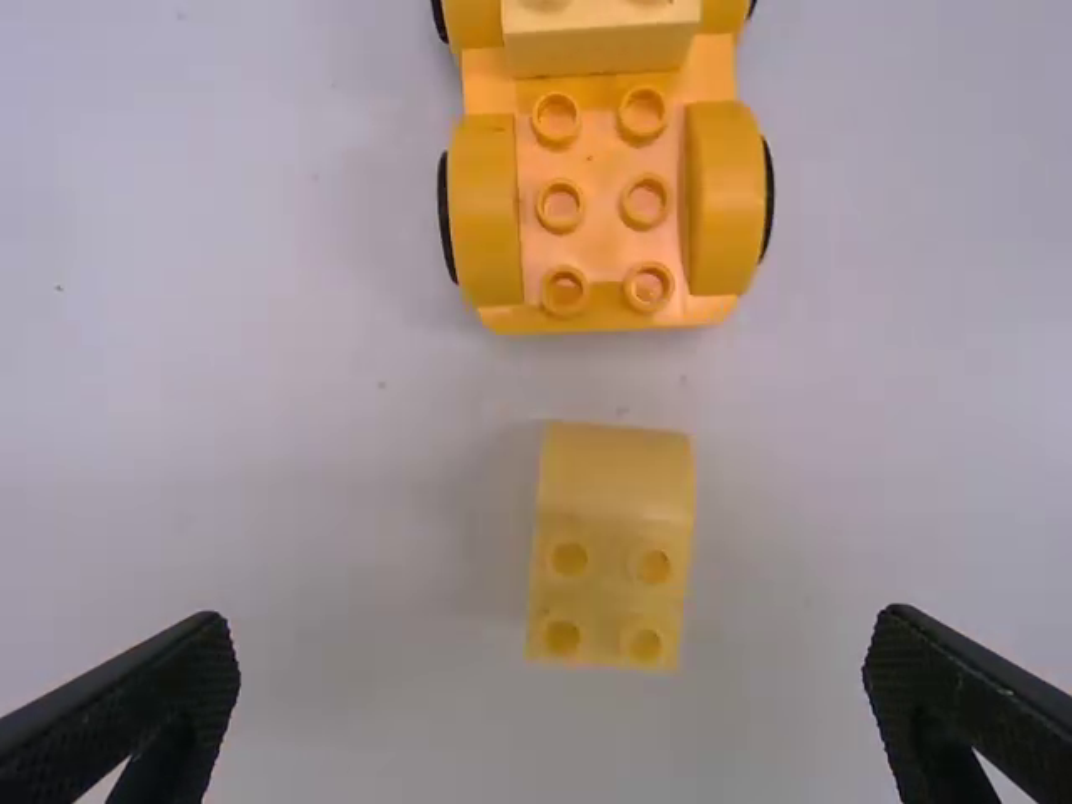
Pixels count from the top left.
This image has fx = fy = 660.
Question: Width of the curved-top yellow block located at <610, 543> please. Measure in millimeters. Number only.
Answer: 32

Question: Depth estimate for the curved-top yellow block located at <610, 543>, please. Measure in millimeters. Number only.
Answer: 133

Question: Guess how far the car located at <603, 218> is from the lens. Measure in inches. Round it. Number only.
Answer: 5

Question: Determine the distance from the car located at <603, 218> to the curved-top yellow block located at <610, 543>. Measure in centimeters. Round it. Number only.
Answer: 6

